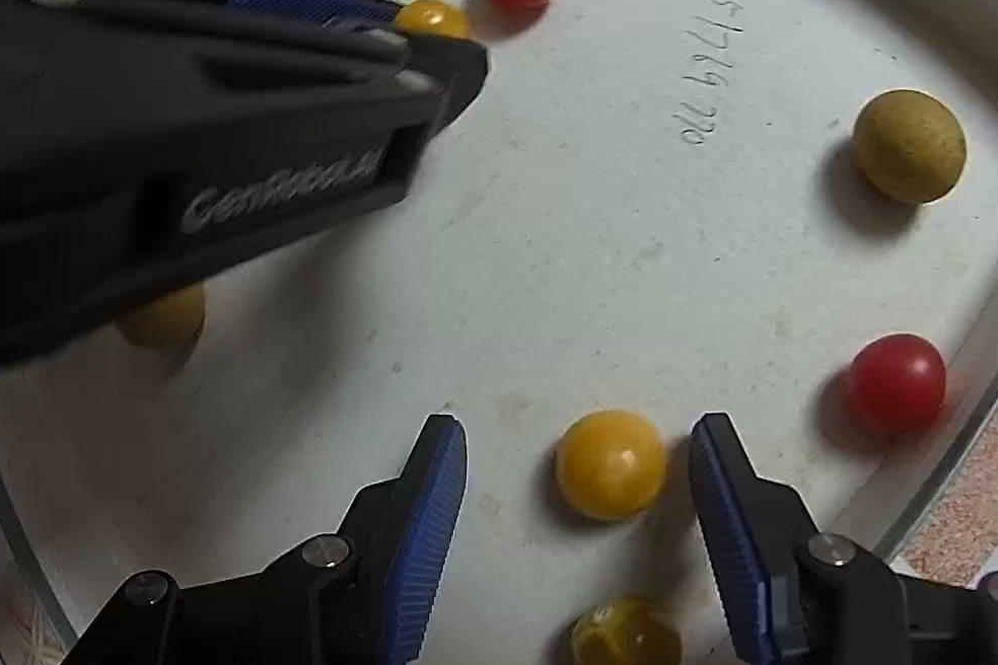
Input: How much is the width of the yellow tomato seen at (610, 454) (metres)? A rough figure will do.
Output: About 0.02m.
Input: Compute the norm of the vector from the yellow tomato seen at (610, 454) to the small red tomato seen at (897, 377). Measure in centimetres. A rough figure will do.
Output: 6cm
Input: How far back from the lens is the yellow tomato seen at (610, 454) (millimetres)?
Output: Maybe 112mm.
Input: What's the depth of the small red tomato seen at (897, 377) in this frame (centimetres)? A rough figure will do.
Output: 11cm.
